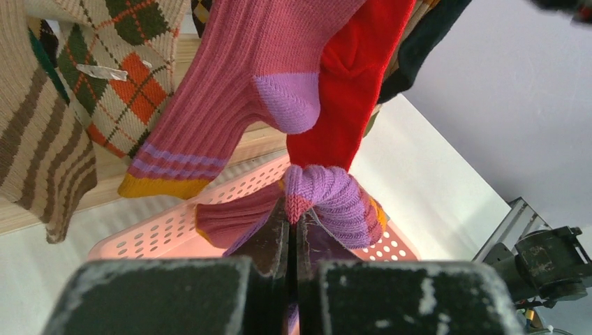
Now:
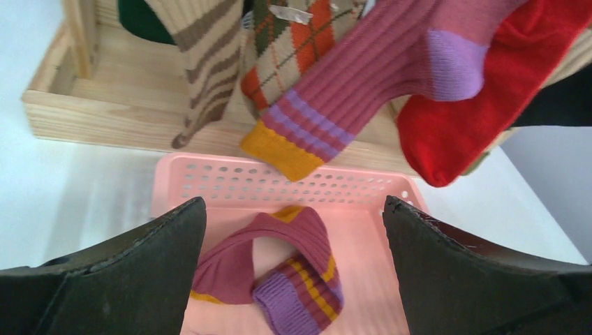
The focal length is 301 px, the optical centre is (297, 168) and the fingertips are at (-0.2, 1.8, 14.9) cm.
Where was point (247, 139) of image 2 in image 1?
[123, 189]
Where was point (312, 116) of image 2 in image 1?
[178, 158]
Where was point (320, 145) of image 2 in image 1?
[199, 173]
